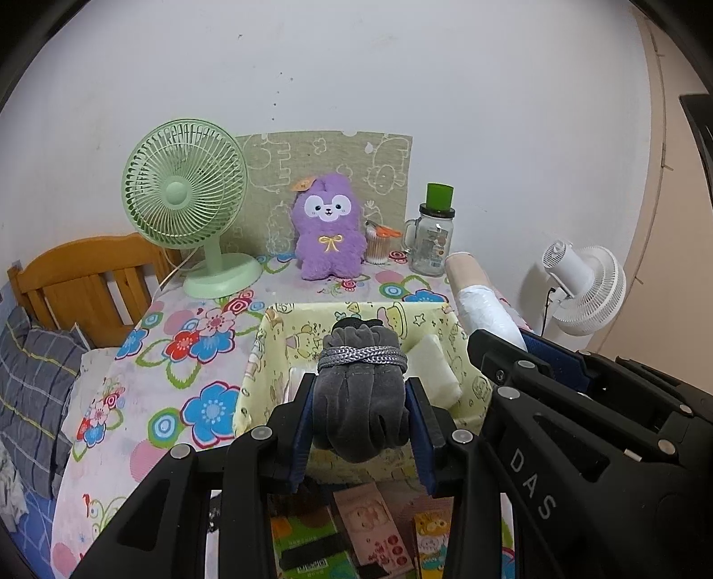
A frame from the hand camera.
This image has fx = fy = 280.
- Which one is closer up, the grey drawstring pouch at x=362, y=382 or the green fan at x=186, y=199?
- The grey drawstring pouch
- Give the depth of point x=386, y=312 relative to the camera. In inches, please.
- 11 inches
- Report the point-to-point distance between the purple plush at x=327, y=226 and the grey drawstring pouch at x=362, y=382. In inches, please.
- 18 inches
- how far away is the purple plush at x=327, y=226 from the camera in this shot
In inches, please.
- 20 inches
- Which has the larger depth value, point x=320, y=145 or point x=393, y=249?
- Point x=393, y=249
